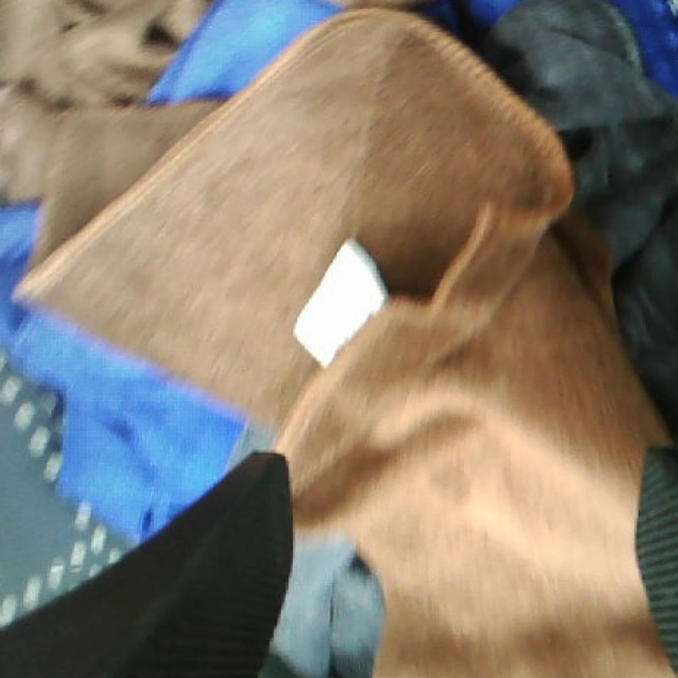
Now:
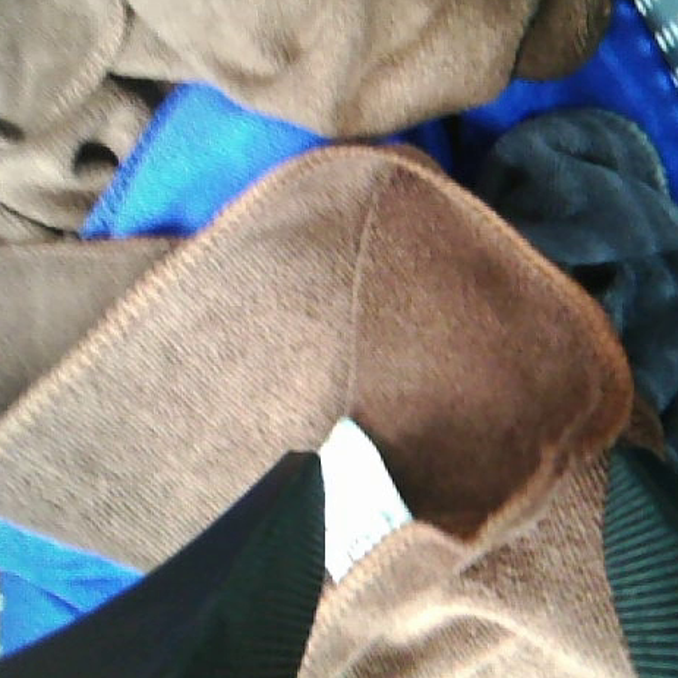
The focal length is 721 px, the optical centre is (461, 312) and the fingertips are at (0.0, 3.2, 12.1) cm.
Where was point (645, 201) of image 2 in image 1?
[616, 73]
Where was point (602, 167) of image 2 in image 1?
[581, 41]
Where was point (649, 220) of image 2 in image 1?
[619, 89]
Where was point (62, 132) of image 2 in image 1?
[136, 8]
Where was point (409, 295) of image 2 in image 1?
[406, 140]
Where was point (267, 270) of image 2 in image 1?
[292, 123]
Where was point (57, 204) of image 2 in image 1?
[129, 76]
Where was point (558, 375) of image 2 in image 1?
[521, 198]
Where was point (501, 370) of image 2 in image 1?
[475, 198]
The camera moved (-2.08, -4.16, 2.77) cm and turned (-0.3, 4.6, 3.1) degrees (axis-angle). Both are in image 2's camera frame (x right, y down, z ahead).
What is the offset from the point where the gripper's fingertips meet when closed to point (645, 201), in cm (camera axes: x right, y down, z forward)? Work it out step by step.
Match in image 1: (616, 73)
Lens distortion: small
Without the rotation = (616, 73) rotated by (0.3, -4.6, -3.1) degrees = (544, 66)
Parallax in y = 66 − 201 = -135 px
Pixels from centre = 66 − 312 = -246 px
Depth = (focal length × move down − pixels from centre × move ahead) / parallax = (721 × (-4.16) − (-246) × 2.77) / (-135) = (-2999.36 − (-681.42)) / (-135) = -2317.94 / (-135) = 17.2 cm
Right of the camera = (x − centre x) × depth / focal length = (645 − 461) × 17.2 / 721 = 4.4 cm
Down from the camera = (y − centre y) × depth / focal length = (201 − 312) × 17.2 / 721 = -2.6 cm
Offset = (right, down, depth) − fingertips = (4.4, -2.6, 17.2) − (0.0, 3.2, 12.1) = (4.4, -5.8, 5.1) cm
Between the fingers? no
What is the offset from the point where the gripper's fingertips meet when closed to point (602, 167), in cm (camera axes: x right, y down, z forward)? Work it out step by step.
Match in image 1: (581, 41)
Lens distortion: small
Without the rotation = (581, 41) rotated by (0.3, -4.6, -3.1) degrees = (508, 35)
Parallax in y = 35 − 167 = -132 px
Pixels from centre = 35 − 312 = -277 px
Depth = (focal length × move down − pixels from centre × move ahead) / parallax = (721 × (-4.16) − (-277) × 2.77) / (-132) = (-2999.36 − (-767.29)) / (-132) = -2232.07 / (-132) = 16.9 cm
Right of the camera = (x − centre x) × depth / focal length = (602 − 461) × 16.9 / 721 = 3.3 cm
Down from the camera = (y − centre y) × depth / focal length = (167 − 312) × 16.9 / 721 = -3.4 cm
Offset = (right, down, depth) − fingertips = (3.3, -3.4, 16.9) − (0.0, 3.2, 12.1) = (3.3, -6.6, 4.8) cm
Between the fingers? no
